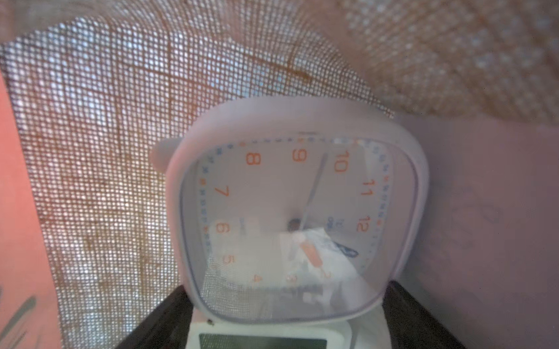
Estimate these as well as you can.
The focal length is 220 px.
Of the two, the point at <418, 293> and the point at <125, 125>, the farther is the point at <125, 125>.
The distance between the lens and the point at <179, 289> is nine centimetres.
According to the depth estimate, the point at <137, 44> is eleven centimetres from the camera.
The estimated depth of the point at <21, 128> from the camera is eleven centimetres.
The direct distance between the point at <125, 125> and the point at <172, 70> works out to four centimetres.
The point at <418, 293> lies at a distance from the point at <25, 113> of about twenty centimetres.
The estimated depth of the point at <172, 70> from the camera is eleven centimetres.
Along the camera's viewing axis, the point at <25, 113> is eleven centimetres out.
